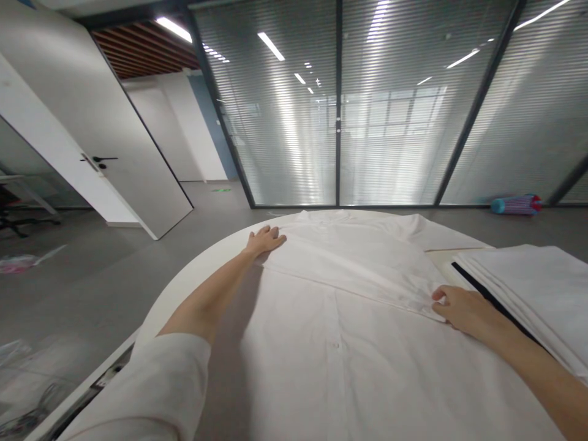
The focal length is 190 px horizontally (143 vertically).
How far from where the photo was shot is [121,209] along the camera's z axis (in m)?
1.834

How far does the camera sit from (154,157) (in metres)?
2.180

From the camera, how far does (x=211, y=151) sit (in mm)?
3686

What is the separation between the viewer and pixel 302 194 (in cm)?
511.3

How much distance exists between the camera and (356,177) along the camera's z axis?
420.1 cm

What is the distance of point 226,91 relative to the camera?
215.7cm

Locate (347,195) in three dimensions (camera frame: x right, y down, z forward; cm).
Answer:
(113.5, -67.9, 397.5)

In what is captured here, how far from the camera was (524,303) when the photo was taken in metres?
0.249

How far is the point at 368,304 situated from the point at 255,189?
3732mm

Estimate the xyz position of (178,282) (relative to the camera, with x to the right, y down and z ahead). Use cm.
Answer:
(-27.5, 19.7, 48.5)

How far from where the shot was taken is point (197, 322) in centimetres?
28.7

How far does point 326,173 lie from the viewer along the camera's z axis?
473.2cm

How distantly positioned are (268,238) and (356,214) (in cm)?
33.7

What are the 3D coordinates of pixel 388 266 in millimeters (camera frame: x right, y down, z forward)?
(221, 140, 435)
